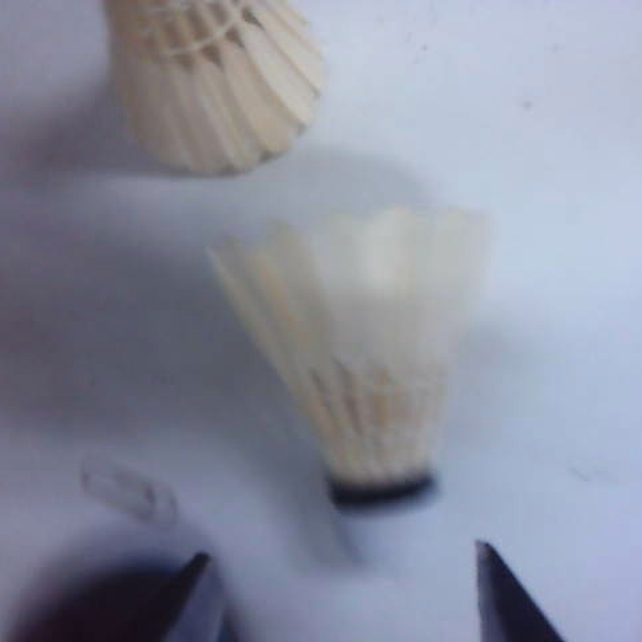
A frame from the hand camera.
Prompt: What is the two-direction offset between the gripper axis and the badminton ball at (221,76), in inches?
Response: Left by 1.5 inches and up by 2.3 inches.

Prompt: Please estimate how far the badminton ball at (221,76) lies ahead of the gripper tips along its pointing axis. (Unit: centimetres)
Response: 9.7 centimetres.

